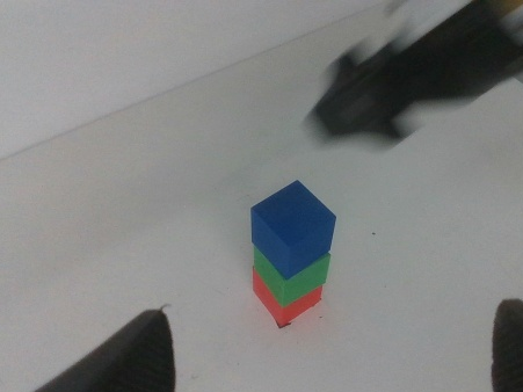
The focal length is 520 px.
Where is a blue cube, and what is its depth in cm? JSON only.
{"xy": [293, 222], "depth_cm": 42.3}
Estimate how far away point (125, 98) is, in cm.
68.5
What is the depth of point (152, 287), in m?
0.544
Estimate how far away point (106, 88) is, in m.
0.657
